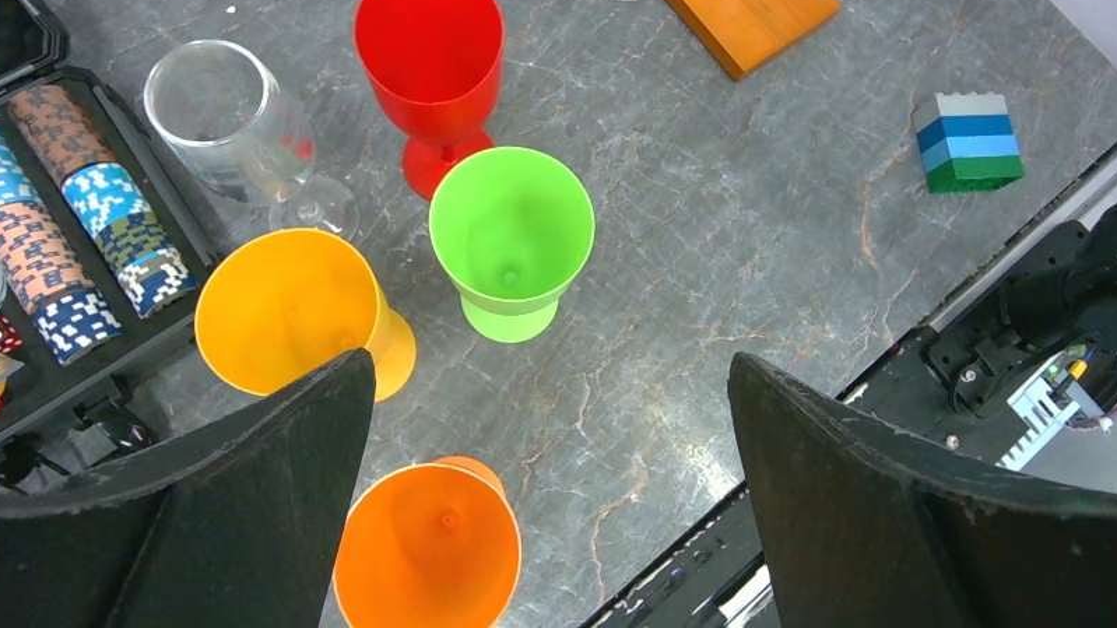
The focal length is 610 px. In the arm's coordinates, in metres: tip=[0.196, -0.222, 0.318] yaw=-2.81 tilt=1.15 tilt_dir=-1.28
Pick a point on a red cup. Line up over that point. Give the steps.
Red cup: pixel (427, 16)
Where the gripper would land: (522, 427)
Gap right in the image ~ -0.063 m
Gap up in the image ~ 0.233 m
Image right, in the arm's axes = (cos(yaw), sin(yaw)) = (cos(-2.81), sin(-2.81)) = (-0.946, -0.326)
Image up, in the arm's axes = (-sin(yaw), cos(yaw)) = (0.326, -0.946)
Move = gap right * image right + gap up * image up = -0.063 * (-0.946, -0.326) + 0.233 * (0.326, -0.946) = (0.136, -0.200) m
Target = tip + move = (0.196, -0.222) + (0.136, -0.200) = (0.332, -0.422) m
Distance to move = sqrt(0.136**2 + (-0.200)**2) = 0.242 m
Lined up to begin with (within 0.02 m)? 0.242 >= 0.02, so no
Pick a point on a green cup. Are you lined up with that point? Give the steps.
Green cup: pixel (509, 209)
Where the gripper would land: (522, 427)
Gap right in the image ~ -0.012 m
Gap up in the image ~ 0.125 m
Image right, in the arm's axes = (cos(yaw), sin(yaw)) = (cos(-2.81), sin(-2.81)) = (-0.946, -0.326)
Image up, in the arm's axes = (-sin(yaw), cos(yaw)) = (0.326, -0.946)
Move = gap right * image right + gap up * image up = -0.012 * (-0.946, -0.326) + 0.125 * (0.326, -0.946) = (0.052, -0.114) m
Target = tip + move = (0.196, -0.222) + (0.052, -0.114) = (0.248, -0.336) m
Distance to move = sqrt(0.052**2 + (-0.114)**2) = 0.125 m
Lined up (within 0.02 m)? 0.125 >= 0.02, so no
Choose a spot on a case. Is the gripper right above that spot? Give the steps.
Case: pixel (60, 397)
Where the gripper would land: (522, 427)
Gap right in the image ~ -0.285 m
Gap up in the image ~ 0.015 m
Image right, in the arm's axes = (cos(yaw), sin(yaw)) = (cos(-2.81), sin(-2.81)) = (-0.946, -0.326)
Image up, in the arm's axes = (-sin(yaw), cos(yaw)) = (0.326, -0.946)
Move = gap right * image right + gap up * image up = -0.285 * (-0.946, -0.326) + 0.015 * (0.326, -0.946) = (0.274, 0.079) m
Target = tip + move = (0.196, -0.222) + (0.274, 0.079) = (0.470, -0.143) m
Distance to move = sqrt(0.274**2 + 0.079**2) = 0.285 m
Lined up (within 0.02 m)? 0.285 >= 0.02, so no
